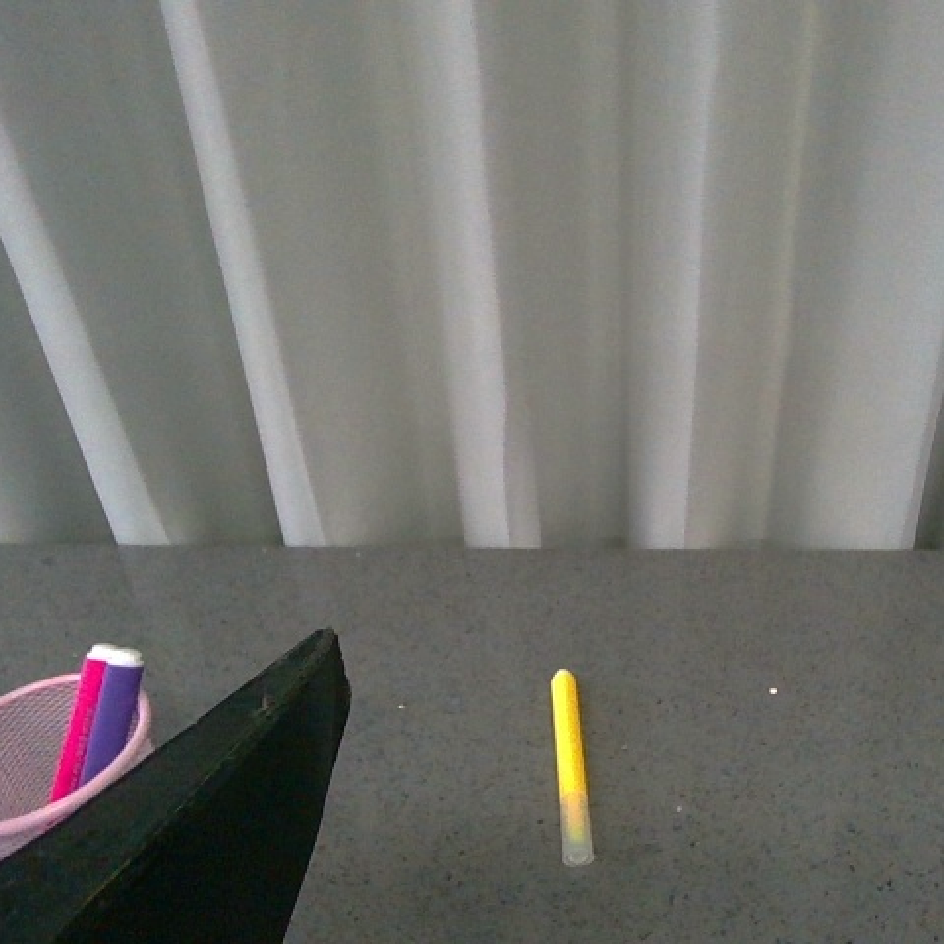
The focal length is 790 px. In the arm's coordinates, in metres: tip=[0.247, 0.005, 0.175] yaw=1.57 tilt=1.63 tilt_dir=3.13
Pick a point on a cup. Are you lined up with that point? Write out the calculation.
Cup: at (40, 740)
Going straight down, the gripper lands: below the picture
Gap right in the picture ≈ -0.286 m
Gap up in the picture ≈ 0.205 m
Picture right, in the arm's axes = (cos(yaw), sin(yaw)) = (cos(1.57), sin(1.57)) = (0.001, 1.000)
Picture up, in the arm's axes = (-sin(yaw), cos(yaw)) = (-1.000, 0.001)
Move = gap right · picture right + gap up · picture up = -0.286 · (0.001, 1.000) + 0.205 · (-1.000, 0.001) = (-0.205, -0.286) m
Target = tip + move = (0.247, 0.005) + (-0.205, -0.286) = (0.042, -0.281) m
Length of the move = √((-0.205)² + (-0.286)²) = 0.352 m
Lined up (within 0.02 m)? 0.352 ≥ 0.02, so no
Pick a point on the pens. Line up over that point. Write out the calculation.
Pens: at (101, 708)
Going straight down, the gripper lands: below the picture
Gap right in the picture ≈ -0.240 m
Gap up in the picture ≈ 0.195 m
Picture right, in the arm's axes = (cos(yaw), sin(yaw)) = (cos(1.57), sin(1.57)) = (0.001, 1.000)
Picture up, in the arm's axes = (-sin(yaw), cos(yaw)) = (-1.000, 0.001)
Move = gap right · picture right + gap up · picture up = -0.240 · (0.001, 1.000) + 0.195 · (-1.000, 0.001) = (-0.195, -0.240) m
Target = tip + move = (0.247, 0.005) + (-0.195, -0.240) = (0.052, -0.235) m
Length of the move = √((-0.195)² + (-0.240)²) = 0.309 m
Lined up to begin with (within 0.02 m)? 0.309 ≥ 0.02, so no
